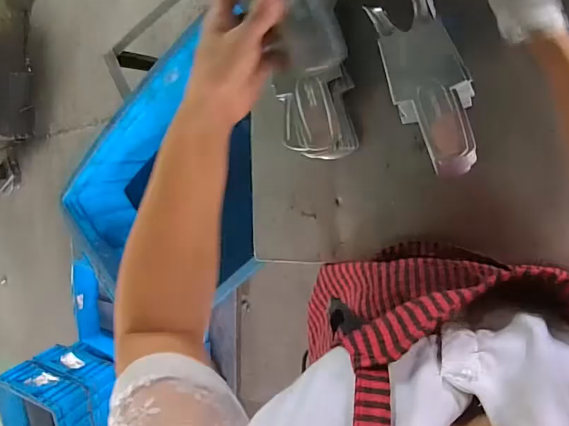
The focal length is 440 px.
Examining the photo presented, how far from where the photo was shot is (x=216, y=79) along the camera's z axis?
30.2cm

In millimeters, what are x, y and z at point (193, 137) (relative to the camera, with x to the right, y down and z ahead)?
(-66, -55, 310)

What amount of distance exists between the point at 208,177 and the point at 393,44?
8.99 inches

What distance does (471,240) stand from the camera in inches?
17.61

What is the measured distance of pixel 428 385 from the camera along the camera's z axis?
22.7cm

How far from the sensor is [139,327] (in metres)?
0.315

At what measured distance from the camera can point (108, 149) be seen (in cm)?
63.9

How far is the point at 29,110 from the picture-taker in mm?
1593

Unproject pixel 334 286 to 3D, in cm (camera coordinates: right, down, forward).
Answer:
(5.6, 8.2, 47.9)

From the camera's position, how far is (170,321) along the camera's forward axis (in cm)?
31.7

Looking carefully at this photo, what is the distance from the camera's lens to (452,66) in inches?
15.20

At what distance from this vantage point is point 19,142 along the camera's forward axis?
1.650 meters

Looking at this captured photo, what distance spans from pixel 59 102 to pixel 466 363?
1786mm

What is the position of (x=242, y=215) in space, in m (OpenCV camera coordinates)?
(-0.053, 0.003, 0.545)
